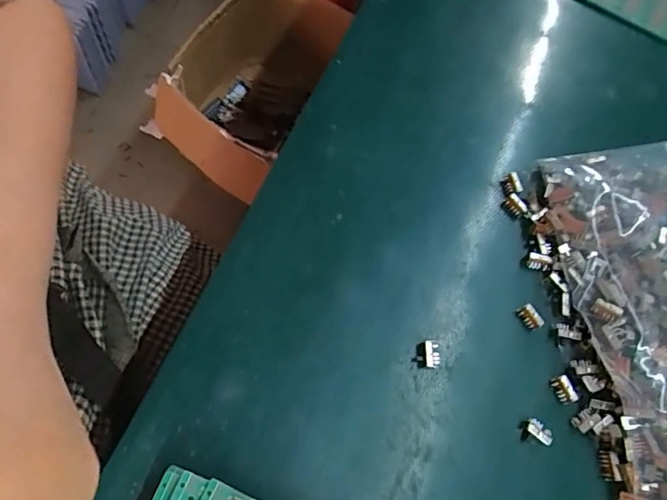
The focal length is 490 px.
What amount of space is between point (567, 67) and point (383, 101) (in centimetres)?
13.1

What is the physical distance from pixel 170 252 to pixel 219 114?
2.413 feet

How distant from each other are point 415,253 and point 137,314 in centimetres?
20.1

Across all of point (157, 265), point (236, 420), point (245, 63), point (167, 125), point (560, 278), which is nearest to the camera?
point (236, 420)

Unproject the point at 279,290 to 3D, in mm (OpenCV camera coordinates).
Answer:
(-28, 21, 249)

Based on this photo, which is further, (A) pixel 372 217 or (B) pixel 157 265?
(B) pixel 157 265

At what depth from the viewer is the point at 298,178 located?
0.896 ft

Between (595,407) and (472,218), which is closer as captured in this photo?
(595,407)

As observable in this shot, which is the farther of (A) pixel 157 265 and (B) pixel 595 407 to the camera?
(A) pixel 157 265

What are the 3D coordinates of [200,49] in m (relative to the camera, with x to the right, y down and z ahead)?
(-0.322, -0.485, 1.174)

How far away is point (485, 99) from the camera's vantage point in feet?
1.04

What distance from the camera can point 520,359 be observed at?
0.26 metres

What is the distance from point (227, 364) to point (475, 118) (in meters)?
0.22

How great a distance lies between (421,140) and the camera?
304mm

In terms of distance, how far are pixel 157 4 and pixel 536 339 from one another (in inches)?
46.83

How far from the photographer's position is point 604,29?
13.25 inches

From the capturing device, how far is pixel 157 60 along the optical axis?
108.1 cm

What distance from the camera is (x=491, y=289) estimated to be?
27.0cm

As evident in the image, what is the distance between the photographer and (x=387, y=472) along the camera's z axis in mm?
226

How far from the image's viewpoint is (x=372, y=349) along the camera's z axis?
0.811ft

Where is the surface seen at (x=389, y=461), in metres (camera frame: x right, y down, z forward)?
(0.026, 0.100, 0.228)

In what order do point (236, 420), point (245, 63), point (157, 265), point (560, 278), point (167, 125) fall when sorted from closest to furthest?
point (236, 420), point (560, 278), point (157, 265), point (167, 125), point (245, 63)

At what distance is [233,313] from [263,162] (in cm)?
58.6
